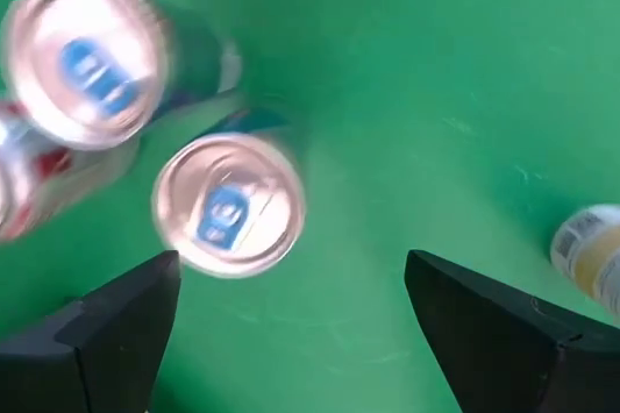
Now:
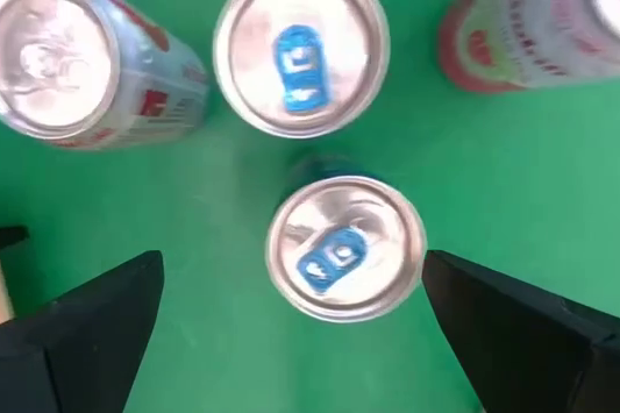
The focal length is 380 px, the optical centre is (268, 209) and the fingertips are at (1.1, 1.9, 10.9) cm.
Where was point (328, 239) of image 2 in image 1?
[210, 203]
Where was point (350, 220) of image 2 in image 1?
[220, 179]
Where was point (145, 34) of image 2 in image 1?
[10, 114]
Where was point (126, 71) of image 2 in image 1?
[3, 156]
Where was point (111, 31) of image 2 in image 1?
out of view
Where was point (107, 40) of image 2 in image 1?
out of view
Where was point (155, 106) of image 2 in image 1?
[58, 164]
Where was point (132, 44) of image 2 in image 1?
[2, 131]
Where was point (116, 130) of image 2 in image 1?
[34, 203]
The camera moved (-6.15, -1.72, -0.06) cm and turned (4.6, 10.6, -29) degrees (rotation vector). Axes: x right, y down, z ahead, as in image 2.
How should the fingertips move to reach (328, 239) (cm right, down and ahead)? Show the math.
Match in image 1: (210, 203)
Lens distortion: small
Without the rotation = (210, 203) rotated by (-4.6, -10.6, 29) degrees = (141, 186)
Disparity in x = 141 − 328 = -187 px
Pixels from centre = 141 − 268 = -127 px
Depth = (focal length × move right − pixels from centre × move ahead) ÷ disparity = (380 × (-6.15) − (-127) × (-0.06)) ÷ (-187) = (-2337 − 7.62) ÷ (-187) = -2344.62 ÷ (-187) = 12.5 cm
Right of the camera = (x − centre x) × depth ÷ focal length = (328 − 268) × 12.5 ÷ 380 = 2.0 cm
Down from the camera = (y − centre y) × depth ÷ focal length = (239 − 209) × 12.5 ÷ 380 = 1.0 cm
Offset = (right, down, depth) − fingertips = (2.0, 1.0, 12.5) − (1.1, 1.9, 10.9) = (0.9, -0.9, 1.6) cm
If I closed now, would that point be between the fingertips? no
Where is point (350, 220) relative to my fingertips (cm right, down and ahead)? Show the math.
Match in image 1: (220, 179)
Lens distortion: small
Without the rotation = (220, 179) rotated by (-4.6, -10.6, 29) degrees = (163, 170)
Disparity in x = 163 − 350 = -187 px
Pixels from centre = 163 − 268 = -105 px
Depth = (focal length × move right − pixels from centre × move ahead) ÷ disparity = (380 × (-6.15) − (-105) × (-0.06)) ÷ (-187) = (-2337 − 6.3) ÷ (-187) = -2343.3 ÷ (-187) = 12.5 cm
Right of the camera = (x − centre x) × depth ÷ focal length = (350 − 268) × 12.5 ÷ 380 = 2.7 cm
Down from the camera = (y − centre y) × depth ÷ focal length = (220 − 209) × 12.5 ÷ 380 = 0.4 cm
Offset = (right, down, depth) − fingertips = (2.7, 0.4, 12.5) − (1.1, 1.9, 10.9) = (1.6, -1.5, 1.6) cm
If I closed now, would that point be between the fingertips? no
